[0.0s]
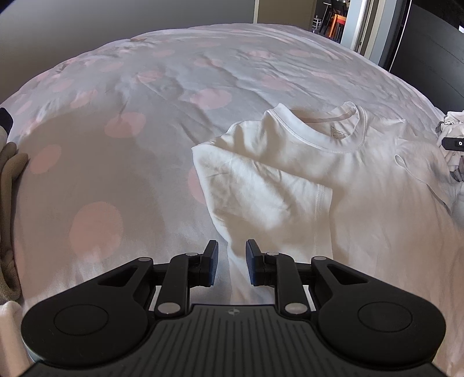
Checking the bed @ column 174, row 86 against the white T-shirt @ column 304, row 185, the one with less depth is the white T-shirt.
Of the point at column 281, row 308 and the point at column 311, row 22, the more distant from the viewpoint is the point at column 311, row 22.
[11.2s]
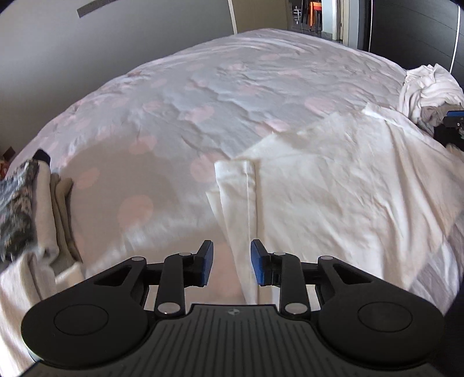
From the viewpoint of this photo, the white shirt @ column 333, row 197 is 297 mm away.
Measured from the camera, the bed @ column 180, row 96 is 568 mm away.
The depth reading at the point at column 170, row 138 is 447 mm.
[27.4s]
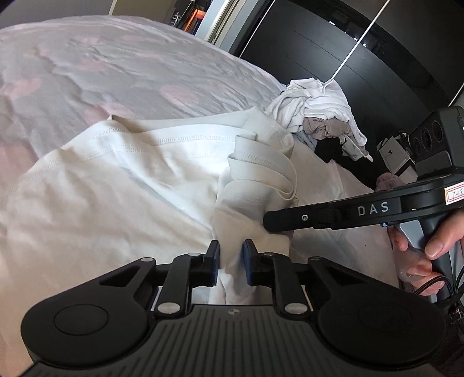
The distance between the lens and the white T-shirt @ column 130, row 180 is 180 mm.
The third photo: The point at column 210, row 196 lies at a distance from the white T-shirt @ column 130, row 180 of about 76 mm.
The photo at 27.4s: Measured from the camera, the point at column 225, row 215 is 169 mm away.
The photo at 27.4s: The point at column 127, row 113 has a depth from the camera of 254 mm.
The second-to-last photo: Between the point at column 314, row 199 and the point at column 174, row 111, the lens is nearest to the point at column 314, row 199.
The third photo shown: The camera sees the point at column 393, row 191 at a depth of 103 mm.
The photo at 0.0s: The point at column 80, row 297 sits 55 mm from the camera.
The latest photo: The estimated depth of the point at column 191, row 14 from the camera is 2582 mm.
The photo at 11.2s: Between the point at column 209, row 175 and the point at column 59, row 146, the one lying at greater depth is the point at column 59, row 146.
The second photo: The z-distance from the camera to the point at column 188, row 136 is 439 mm.
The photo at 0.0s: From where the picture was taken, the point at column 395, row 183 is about 257 mm away.
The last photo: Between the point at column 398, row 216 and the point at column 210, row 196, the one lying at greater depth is the point at column 210, row 196.
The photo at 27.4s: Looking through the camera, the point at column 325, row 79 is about 1453 mm away.
